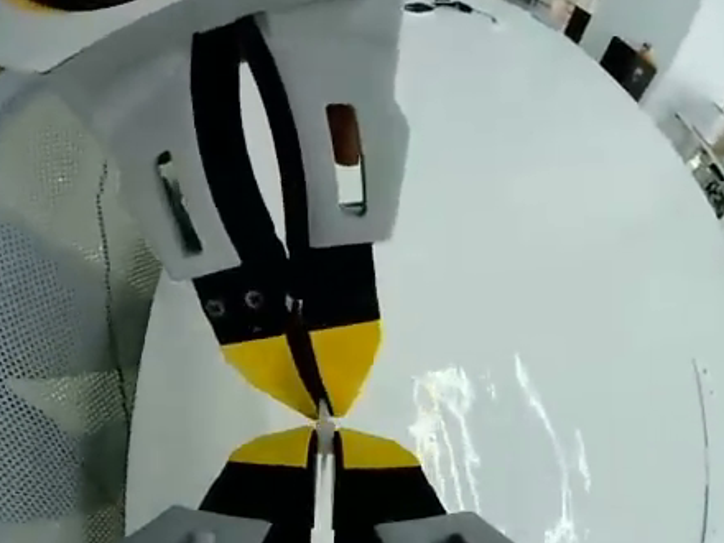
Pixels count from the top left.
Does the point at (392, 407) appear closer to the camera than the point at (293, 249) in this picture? No
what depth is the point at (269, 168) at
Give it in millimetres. 271 millimeters
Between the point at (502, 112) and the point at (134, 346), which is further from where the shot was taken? The point at (502, 112)
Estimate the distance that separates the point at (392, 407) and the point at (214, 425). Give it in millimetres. 103 millimeters
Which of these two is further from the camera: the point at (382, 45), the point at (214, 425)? The point at (214, 425)
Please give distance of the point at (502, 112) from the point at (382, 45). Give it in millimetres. 440 millimeters
